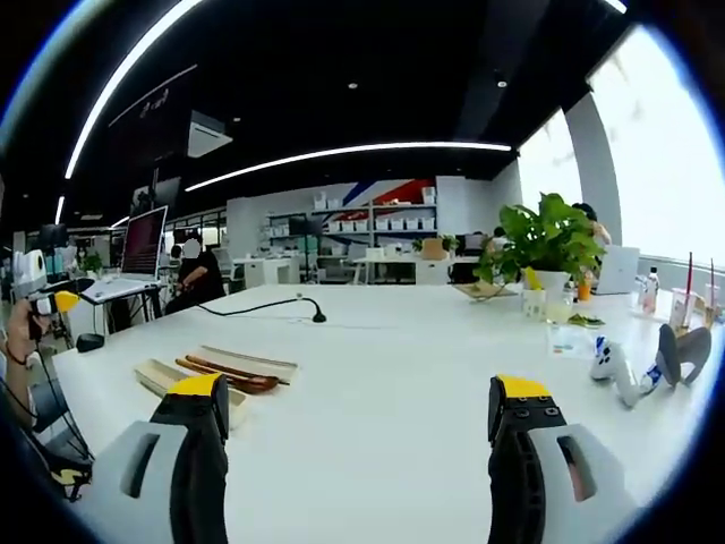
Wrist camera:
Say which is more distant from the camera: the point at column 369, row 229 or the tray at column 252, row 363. The point at column 369, row 229
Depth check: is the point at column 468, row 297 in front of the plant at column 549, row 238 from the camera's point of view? Nope
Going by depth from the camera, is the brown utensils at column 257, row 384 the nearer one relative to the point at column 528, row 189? Yep
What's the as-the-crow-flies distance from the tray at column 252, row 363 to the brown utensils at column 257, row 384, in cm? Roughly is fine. 10 cm
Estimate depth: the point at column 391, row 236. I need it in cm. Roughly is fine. 508 cm
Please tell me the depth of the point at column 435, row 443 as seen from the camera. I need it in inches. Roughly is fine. 8 in
